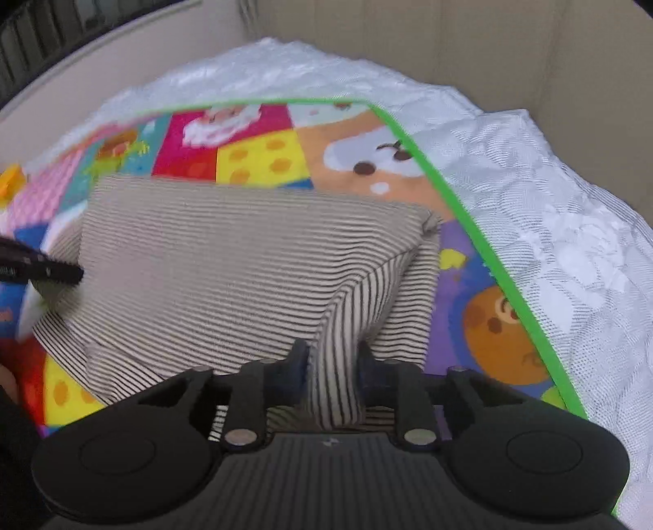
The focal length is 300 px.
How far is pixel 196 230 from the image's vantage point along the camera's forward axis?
0.606 feet

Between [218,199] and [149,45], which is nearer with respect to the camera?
[218,199]

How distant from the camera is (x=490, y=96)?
32.1cm

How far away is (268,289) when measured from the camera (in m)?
0.166

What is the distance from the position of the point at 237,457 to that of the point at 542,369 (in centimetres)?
19.8

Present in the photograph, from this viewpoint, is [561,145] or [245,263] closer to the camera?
[245,263]

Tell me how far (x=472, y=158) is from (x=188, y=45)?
66.72 inches

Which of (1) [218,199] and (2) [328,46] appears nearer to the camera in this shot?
(1) [218,199]

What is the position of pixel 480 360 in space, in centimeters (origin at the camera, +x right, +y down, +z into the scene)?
(9.6, 5.4, 17.4)

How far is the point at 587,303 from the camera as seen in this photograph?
0.625 feet

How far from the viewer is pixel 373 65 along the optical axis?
1.532 feet

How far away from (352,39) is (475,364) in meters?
0.600

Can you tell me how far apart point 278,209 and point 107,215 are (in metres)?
0.153

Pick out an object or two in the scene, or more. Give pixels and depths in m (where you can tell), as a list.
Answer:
- white lacy bedspread (550, 227): 0.243 m
- small yellow toy (11, 182)
- mat (262, 158)

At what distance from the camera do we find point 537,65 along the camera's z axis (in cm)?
23.3

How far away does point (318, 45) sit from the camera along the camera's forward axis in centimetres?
55.5

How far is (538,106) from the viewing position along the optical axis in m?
0.268

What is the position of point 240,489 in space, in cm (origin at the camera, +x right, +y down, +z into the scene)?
(-1.6, 3.7, 4.2)
